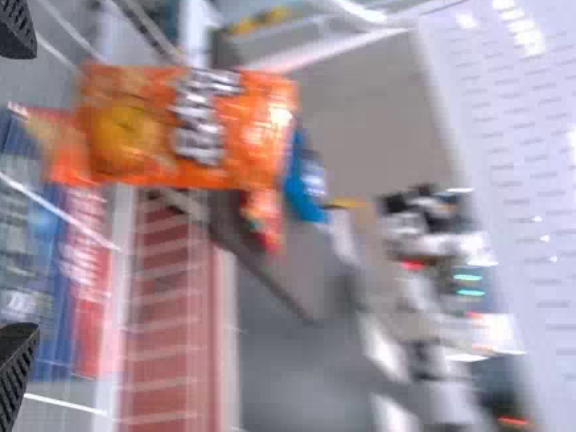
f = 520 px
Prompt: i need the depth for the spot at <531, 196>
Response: 39.9 centimeters

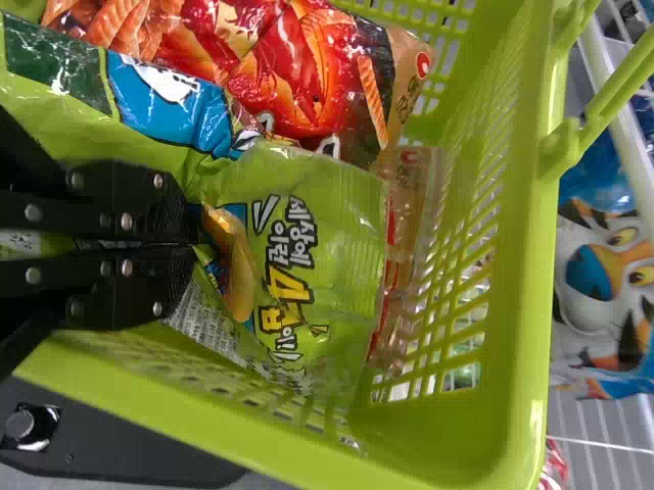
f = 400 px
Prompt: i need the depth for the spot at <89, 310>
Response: 11.2 centimeters

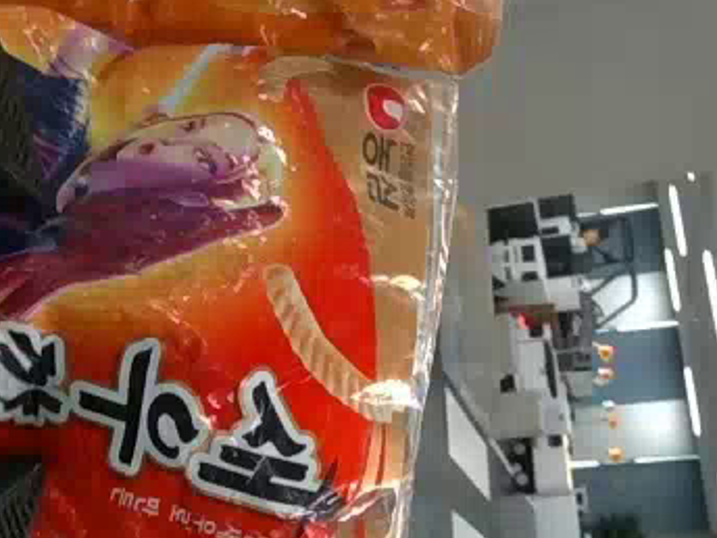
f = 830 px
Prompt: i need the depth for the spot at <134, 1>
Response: 23.8 centimeters

